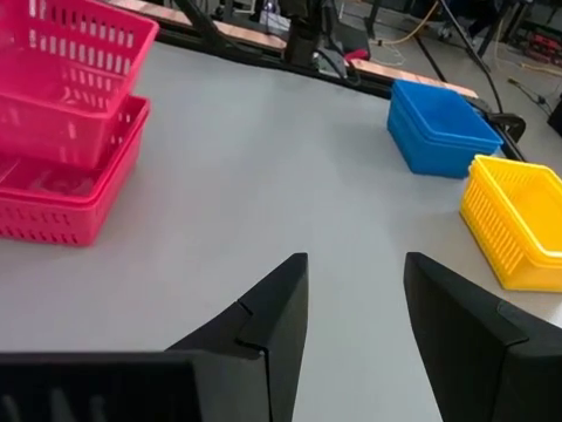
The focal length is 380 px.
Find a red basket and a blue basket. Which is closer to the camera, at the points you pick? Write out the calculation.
Red basket: at (32, 199), depth: about 25.0 cm
Blue basket: at (440, 157), depth: about 49.1 cm
Depths: 25.0 < 49.1
Closer: red basket
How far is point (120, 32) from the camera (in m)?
0.343
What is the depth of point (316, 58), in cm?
65.6
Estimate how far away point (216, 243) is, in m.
0.332
